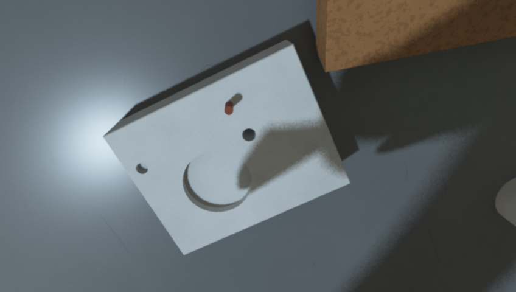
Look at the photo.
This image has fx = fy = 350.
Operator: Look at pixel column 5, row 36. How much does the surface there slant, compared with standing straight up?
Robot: 90°.
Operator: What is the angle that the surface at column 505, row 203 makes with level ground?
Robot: 89°.
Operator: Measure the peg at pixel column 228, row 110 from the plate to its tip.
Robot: 1 cm.
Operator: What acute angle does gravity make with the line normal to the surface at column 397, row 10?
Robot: 29°.
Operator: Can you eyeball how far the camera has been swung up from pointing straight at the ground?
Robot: 21°.
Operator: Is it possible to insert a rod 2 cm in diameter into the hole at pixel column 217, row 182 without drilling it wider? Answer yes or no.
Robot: Yes.
